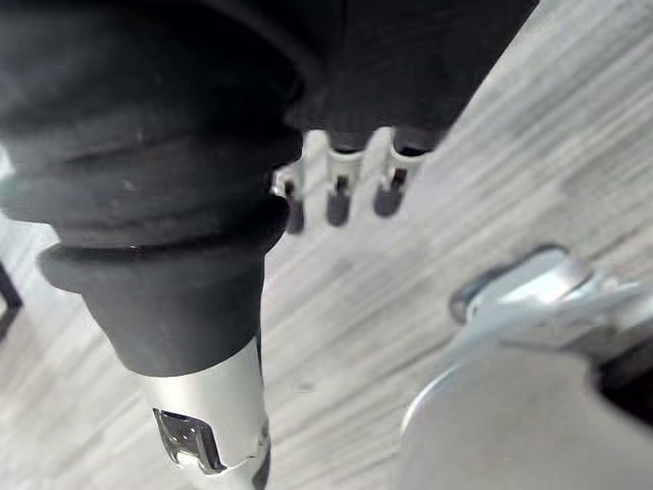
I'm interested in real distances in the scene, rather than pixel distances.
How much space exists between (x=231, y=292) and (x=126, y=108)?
3.7 cm

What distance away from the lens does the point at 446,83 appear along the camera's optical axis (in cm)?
8.8

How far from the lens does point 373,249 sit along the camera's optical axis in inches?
21.56

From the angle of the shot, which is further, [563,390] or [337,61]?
[563,390]

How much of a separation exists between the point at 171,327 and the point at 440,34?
88 millimetres

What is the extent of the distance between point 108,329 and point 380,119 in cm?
8.8

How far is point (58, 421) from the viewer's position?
0.973 metres

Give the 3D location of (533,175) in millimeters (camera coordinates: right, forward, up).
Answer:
(314, 453, 121)

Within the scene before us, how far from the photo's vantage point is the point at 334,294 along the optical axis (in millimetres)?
584

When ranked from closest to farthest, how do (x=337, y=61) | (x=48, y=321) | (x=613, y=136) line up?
(x=337, y=61), (x=613, y=136), (x=48, y=321)

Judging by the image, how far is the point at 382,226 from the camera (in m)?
0.538

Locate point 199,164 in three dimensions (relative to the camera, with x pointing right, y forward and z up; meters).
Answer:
(-0.019, 0.048, 0.015)

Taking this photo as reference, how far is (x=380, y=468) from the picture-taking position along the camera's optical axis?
1.933ft

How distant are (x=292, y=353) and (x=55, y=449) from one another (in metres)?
1.009

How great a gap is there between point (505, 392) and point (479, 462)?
5.6 cm

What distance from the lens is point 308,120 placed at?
0.078 meters

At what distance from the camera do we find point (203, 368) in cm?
7.2

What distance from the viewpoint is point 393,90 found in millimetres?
79

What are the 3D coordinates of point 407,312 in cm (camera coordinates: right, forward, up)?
(15.4, 53.8, -9.7)

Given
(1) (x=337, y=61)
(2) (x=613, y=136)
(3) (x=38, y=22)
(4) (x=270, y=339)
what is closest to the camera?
(3) (x=38, y=22)

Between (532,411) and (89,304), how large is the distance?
0.800 feet

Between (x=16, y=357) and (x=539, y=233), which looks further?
(x=16, y=357)

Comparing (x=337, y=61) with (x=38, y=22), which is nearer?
(x=38, y=22)
